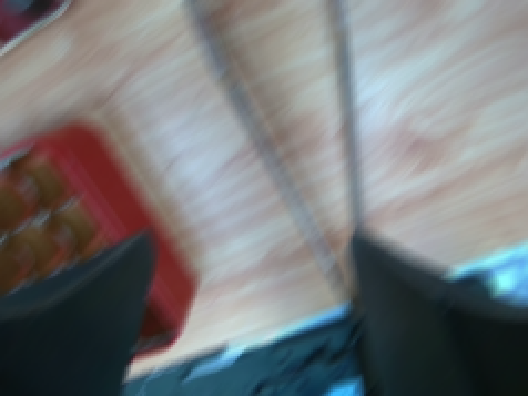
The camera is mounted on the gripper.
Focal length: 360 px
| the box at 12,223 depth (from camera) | 25.7 centimetres. |
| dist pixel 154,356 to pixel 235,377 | 8.6 centimetres. |
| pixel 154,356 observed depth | 36.2 centimetres. |
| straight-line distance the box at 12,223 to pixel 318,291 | 25.3 centimetres. |
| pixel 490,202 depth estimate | 27.7 centimetres. |
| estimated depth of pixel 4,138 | 27.4 centimetres. |
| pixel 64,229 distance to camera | 26.1 centimetres. |
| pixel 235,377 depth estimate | 36.5 centimetres. |
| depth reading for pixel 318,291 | 31.9 centimetres. |
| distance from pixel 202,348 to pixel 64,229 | 18.2 centimetres. |
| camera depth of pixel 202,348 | 35.6 centimetres. |
